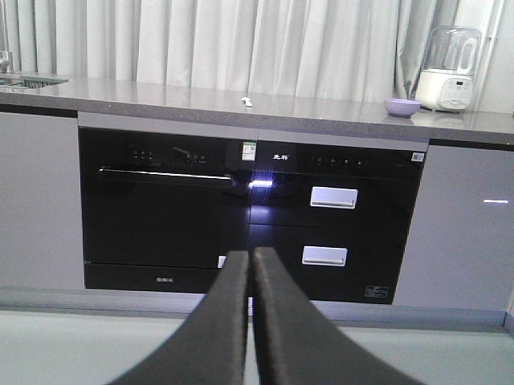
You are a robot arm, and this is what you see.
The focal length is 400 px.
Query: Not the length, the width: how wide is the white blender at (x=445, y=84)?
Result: About 9.2 in
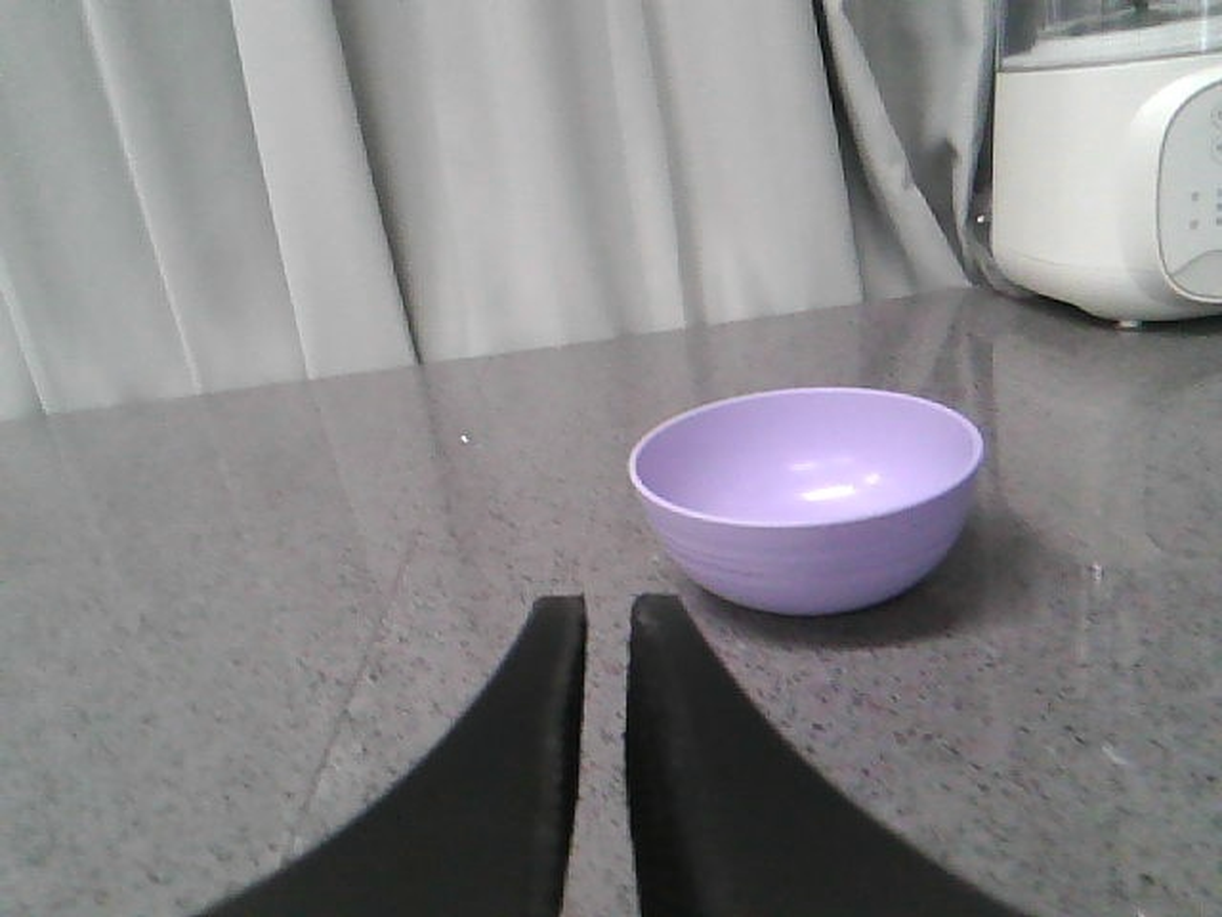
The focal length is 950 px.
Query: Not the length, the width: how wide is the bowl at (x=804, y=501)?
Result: About 4.5 in
